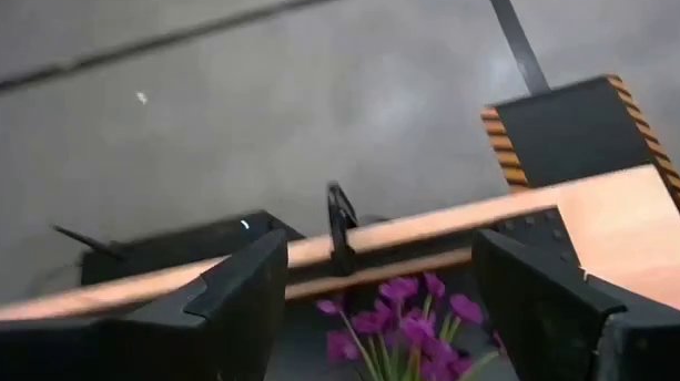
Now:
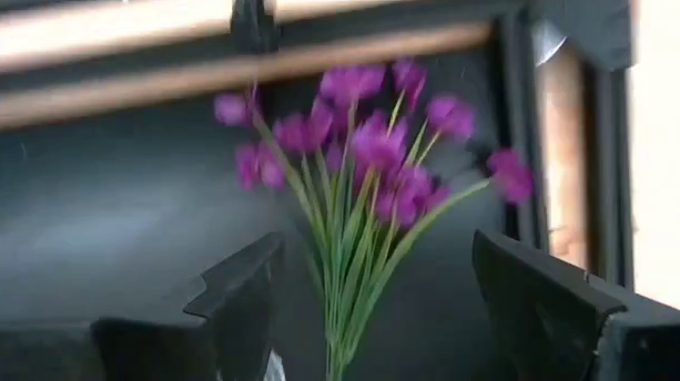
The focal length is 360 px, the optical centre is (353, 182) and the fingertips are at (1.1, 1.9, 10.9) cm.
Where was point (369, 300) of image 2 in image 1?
out of view
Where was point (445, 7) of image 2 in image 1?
[450, 241]
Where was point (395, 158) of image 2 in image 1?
[428, 335]
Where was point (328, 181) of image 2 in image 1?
[387, 354]
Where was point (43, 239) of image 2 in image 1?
out of view
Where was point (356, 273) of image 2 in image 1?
out of view
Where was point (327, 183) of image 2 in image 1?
[386, 355]
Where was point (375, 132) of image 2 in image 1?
[414, 318]
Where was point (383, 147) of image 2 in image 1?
[419, 327]
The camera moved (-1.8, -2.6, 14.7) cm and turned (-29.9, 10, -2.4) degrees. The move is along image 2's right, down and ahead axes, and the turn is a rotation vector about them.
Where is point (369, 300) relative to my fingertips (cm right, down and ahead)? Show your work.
In image 1: out of view, so can't triangulate
Depth by eye ~ 24.0 cm
Right of the camera = (x - centre x) * depth / focal length = (369 - 353) * 24.0 / 360 = 1.1 cm
Down from the camera = (y - centre y) * depth / focal length = (300 - 182) * 24.0 / 360 = 7.9 cm
From the fingertips = (right, down, depth) - fingertips = (1.1, 7.9, 24.0) - (1.1, 1.9, 10.9) = (0.0, 6.0, 13.1) cm
Between the fingers? no
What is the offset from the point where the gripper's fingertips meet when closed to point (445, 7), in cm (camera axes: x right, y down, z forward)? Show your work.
In image 1: (450, 241)
Lens distortion: small
Corrected for the turn = (450, 241) rotated by (29.9, -10, 2.4) degrees = (388, 50)
Shift in x = 388 - 445 = -57 px
Pixels from centre = 388 - 353 = 35 px
Depth = (focal length * move right - pixels from centre * move ahead) / shift = (360 * (-1.8) - 35 * 14.7) / (-57) = (-648 - 514.5) / (-57) = -1162.5 / (-57) = 20.4 cm
Right of the camera = (x - centre x) * depth / focal length = (445 - 353) * 20.4 / 360 = 5.2 cm
Down from the camera = (y - centre y) * depth / focal length = (7 - 182) * 20.4 / 360 = -9.9 cm
From the fingertips = (right, down, depth) - fingertips = (5.2, -9.9, 20.4) - (1.1, 1.9, 10.9) = (4.1, -11.8, 9.5) cm
Between the fingers? no
